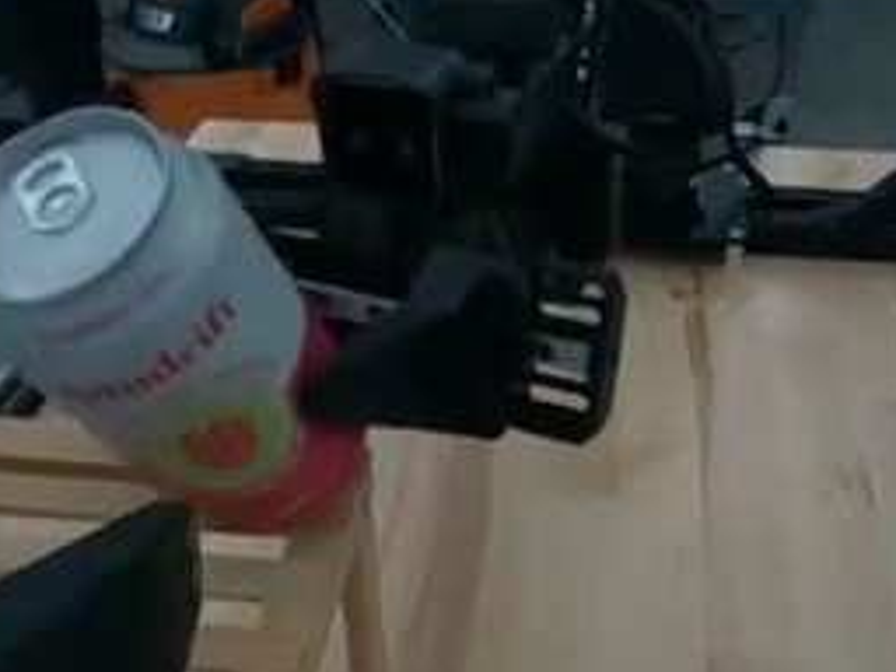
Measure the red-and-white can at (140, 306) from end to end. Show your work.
Physical span ≈ 13.0 cm
Edge pixels: (21, 135), (296, 528)
Apparent span = √((296 - 21)² + (528 - 135)²) = 480 px
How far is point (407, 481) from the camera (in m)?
0.618
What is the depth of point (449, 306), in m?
0.338
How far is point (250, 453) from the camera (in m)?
0.313
